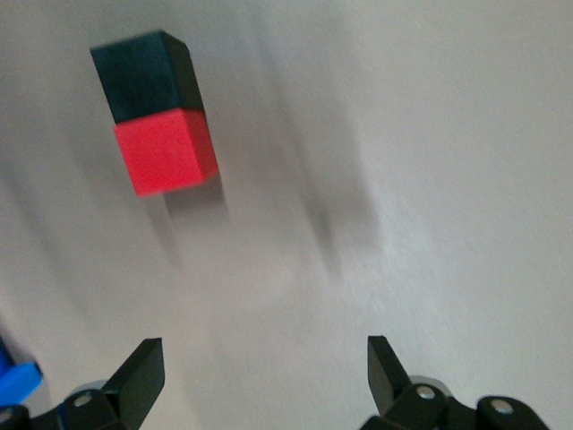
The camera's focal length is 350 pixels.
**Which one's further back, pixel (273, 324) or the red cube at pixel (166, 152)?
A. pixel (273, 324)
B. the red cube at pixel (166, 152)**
A. pixel (273, 324)

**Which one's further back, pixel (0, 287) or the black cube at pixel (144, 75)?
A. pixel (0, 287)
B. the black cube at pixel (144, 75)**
A. pixel (0, 287)

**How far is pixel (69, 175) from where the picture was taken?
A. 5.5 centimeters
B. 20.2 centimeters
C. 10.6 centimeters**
B. 20.2 centimeters

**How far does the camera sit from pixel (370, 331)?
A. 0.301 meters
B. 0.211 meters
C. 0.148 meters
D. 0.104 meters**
B. 0.211 meters

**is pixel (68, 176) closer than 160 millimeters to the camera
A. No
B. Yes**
A. No

